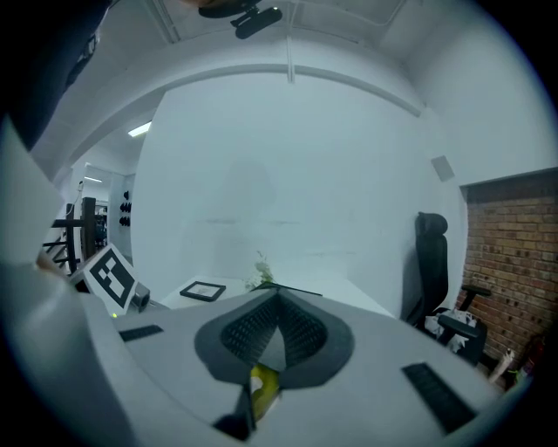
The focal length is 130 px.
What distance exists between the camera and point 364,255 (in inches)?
25.93

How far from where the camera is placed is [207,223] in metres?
0.606

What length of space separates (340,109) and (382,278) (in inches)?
42.92

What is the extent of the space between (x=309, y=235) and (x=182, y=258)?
683mm

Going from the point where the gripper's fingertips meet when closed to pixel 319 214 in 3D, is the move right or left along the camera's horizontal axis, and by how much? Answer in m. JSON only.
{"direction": "right", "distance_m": 0.191}

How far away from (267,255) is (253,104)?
0.864 meters

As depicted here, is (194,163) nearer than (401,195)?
Yes

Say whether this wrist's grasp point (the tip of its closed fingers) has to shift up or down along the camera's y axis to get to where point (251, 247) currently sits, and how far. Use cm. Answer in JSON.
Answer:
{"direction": "down", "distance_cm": 5.7}

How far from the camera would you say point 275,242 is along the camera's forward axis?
2.059 feet

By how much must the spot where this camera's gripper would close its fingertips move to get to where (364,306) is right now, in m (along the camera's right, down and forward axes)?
(0.321, 0.259, 0.305)

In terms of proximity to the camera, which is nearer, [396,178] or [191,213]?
[191,213]

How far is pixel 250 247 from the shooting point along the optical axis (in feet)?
2.038

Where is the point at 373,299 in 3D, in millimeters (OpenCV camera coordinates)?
(572, 465, 664)

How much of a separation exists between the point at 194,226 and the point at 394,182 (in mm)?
1192

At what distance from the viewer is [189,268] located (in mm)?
604

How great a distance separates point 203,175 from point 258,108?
0.493 metres

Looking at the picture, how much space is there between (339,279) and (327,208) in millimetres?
390

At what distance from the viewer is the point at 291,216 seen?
629 millimetres

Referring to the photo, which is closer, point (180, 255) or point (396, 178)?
point (180, 255)

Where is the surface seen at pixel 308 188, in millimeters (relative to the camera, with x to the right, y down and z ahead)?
(128, -181, 631)

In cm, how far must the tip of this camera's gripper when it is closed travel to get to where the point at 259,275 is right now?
42.1

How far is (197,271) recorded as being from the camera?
0.607m

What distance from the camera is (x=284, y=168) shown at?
62.3 centimetres

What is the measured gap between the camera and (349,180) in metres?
0.644

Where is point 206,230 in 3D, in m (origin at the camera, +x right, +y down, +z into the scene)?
(-0.382, 0.031, 0.606)
